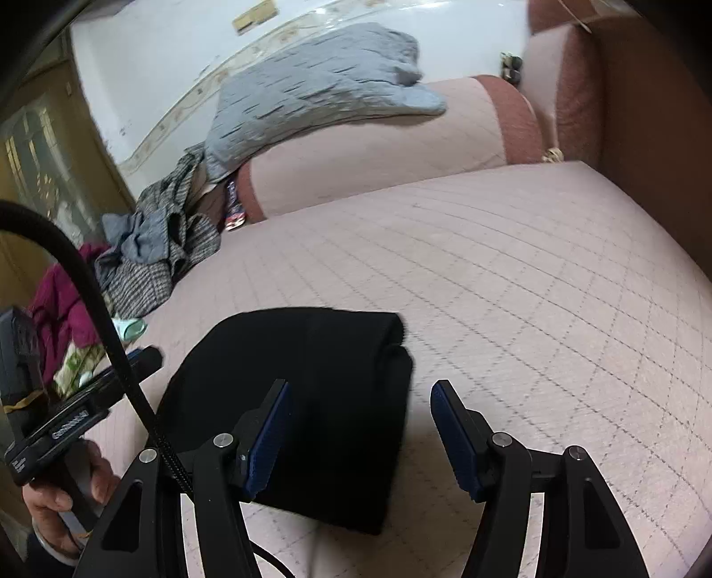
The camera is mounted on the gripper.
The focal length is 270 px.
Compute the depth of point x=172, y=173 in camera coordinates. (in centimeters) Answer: 61.4cm
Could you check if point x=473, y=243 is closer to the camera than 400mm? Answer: yes
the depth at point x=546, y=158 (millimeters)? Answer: 413mm
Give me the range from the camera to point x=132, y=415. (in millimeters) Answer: 269mm
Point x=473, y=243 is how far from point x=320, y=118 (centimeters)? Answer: 48.2cm
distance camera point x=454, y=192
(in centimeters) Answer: 40.0cm
